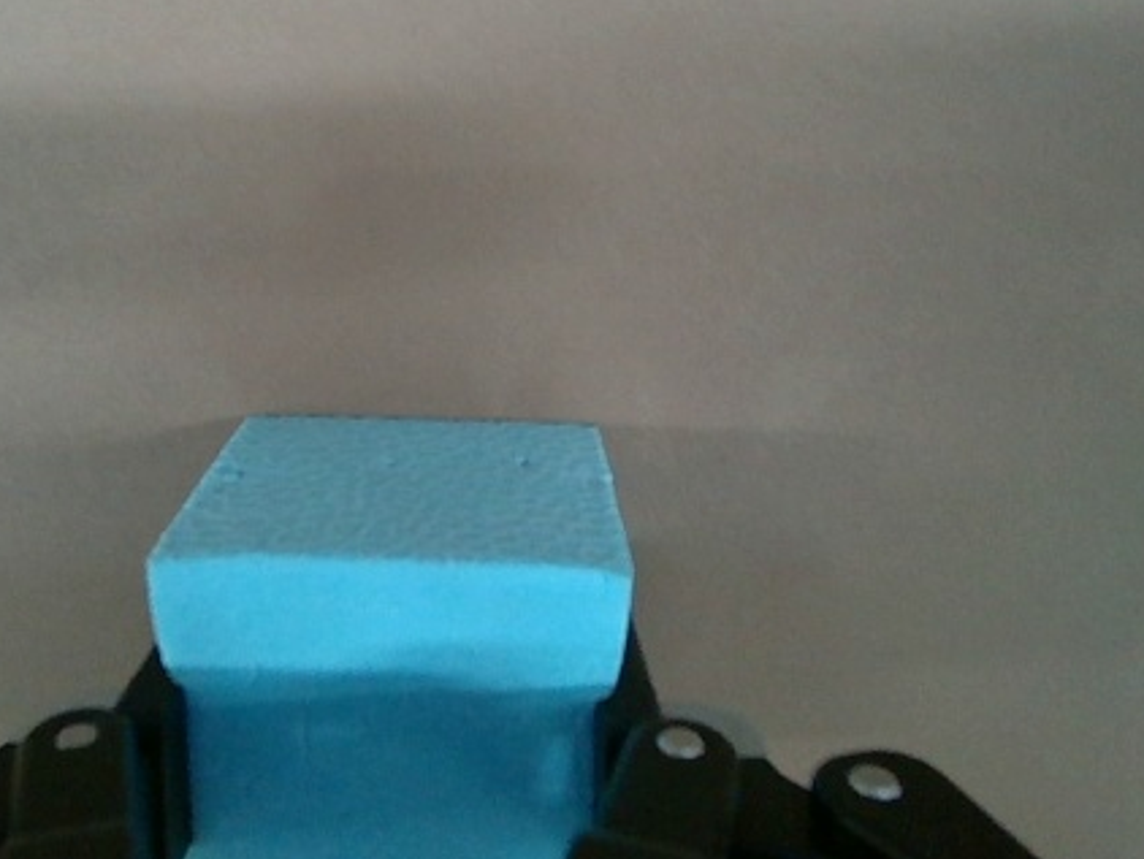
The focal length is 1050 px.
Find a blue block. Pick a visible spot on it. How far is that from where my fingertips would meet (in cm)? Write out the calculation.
Where the fingertips would meet: pixel (406, 679), depth ≈ 16.4 cm
Blue block: pixel (394, 597), depth ≈ 11.8 cm
Forward = object depth - fingertip depth = 11.8 - 16.4 = -4.6 cm
Right of the fingertips ≈ 0.2 cm
Down from the fingertips ≈ -2.7 cm
Distance = √(forward² + right² + down²) = √((-4.6)² + 0.2² + (-2.7)²) = 5.3 cm
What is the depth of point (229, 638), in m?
0.12
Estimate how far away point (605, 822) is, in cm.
9.7
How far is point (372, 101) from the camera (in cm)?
16.0
